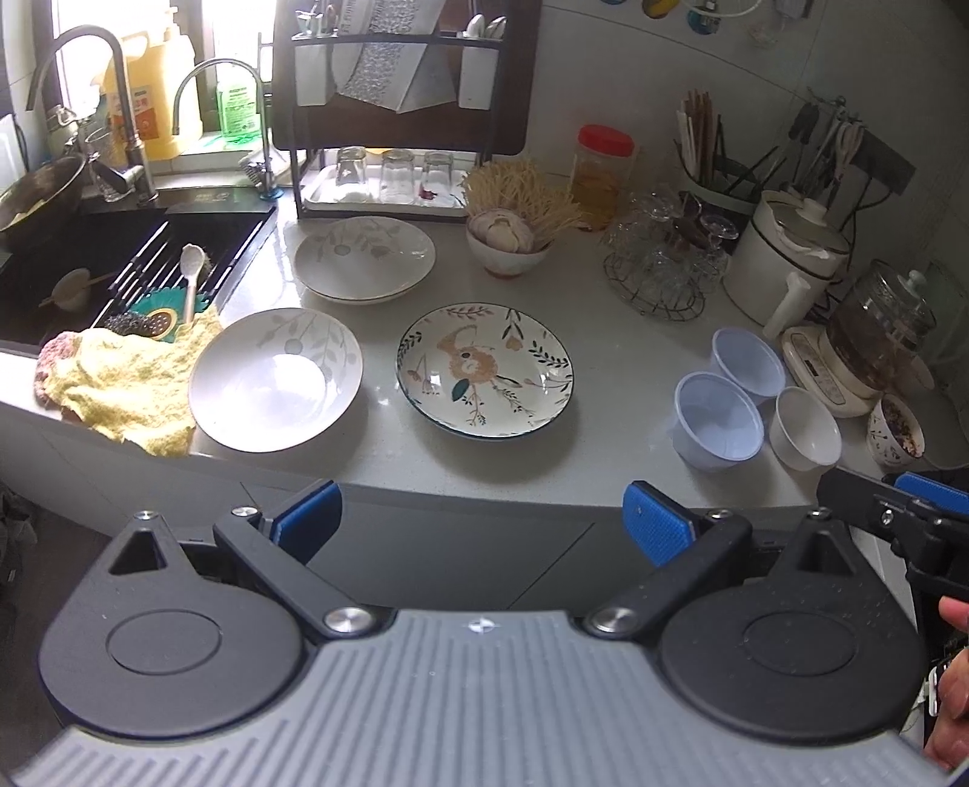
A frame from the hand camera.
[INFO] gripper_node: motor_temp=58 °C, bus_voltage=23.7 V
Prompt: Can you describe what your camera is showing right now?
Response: My open gripper is facing a kitchen counter with plates, bowls, glasses and small appliances on it, beside a dark sink under a bright window.

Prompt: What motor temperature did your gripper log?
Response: The logged motor temperature was 58 °C.

Prompt: How wide must the gripper open to fit around the floral plate seen at (x=484, y=369)? No need to be exact.
Response: Approximately 0.19 m.

Prompt: The white bowl seen at (x=809, y=427) and the floral plate seen at (x=484, y=369): distance? No need to be exact.
Response: Approximately 0.45 m.

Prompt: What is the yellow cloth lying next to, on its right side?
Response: A white plate with a grey leaf pattern.

Prompt: Of the dish rack seen at (x=394, y=121) and the white bowl seen at (x=809, y=427), which sits deeper in the scene?
Response: The dish rack.

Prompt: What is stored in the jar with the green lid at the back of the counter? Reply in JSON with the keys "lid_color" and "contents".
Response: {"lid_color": "red, not green", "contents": "something amber or yellowish, not clearly identifiable"}

